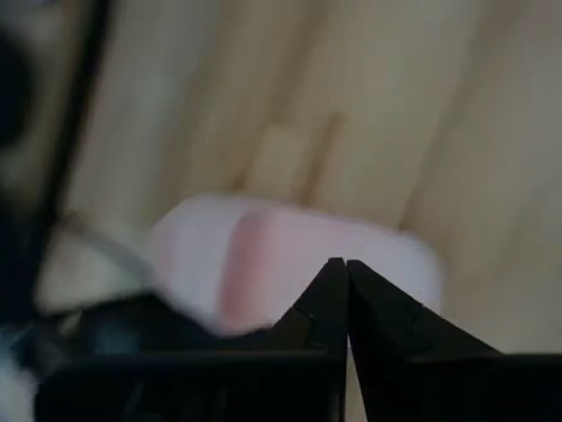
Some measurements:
Q1. Please tell me whether the pink slide at (285, 253) or the spot at pixel (314, 339) is farther from the camera.
A1. Probably the pink slide at (285, 253).

Q2. nearer the camera? the spot at pixel (541, 88) or the spot at pixel (112, 198)
A2. The spot at pixel (541, 88) is closer to the camera.

Q3. For this image, is the camera closer to the spot at pixel (451, 338) or not, when compared with the spot at pixel (397, 194)?
A3. yes

Q4. Determine whether the spot at pixel (368, 137) is positioned at a distance of less than 51 cm from the camera.
A4. yes

Q5. In this image, is the spot at pixel (405, 267) over 16 cm away from the camera?
A5. yes

